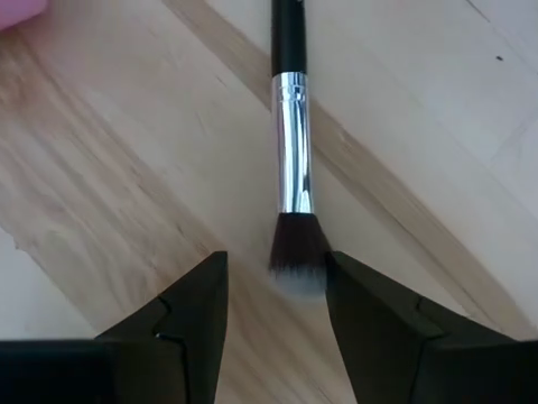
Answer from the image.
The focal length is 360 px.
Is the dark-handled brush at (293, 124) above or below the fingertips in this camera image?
above

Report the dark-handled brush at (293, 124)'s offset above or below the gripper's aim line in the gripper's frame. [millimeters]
40 up

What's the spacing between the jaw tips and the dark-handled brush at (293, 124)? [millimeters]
47

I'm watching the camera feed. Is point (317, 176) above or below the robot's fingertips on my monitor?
above

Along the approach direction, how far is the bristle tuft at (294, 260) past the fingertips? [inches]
0.2

